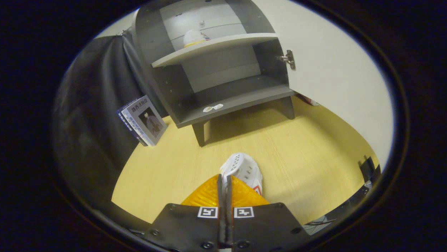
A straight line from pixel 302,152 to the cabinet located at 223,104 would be 266 mm long.
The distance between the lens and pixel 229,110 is 298 mm.
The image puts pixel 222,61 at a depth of 477 mm.
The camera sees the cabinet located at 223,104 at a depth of 321 mm.
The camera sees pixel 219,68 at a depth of 502 mm.
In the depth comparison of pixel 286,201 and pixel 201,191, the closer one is pixel 201,191.
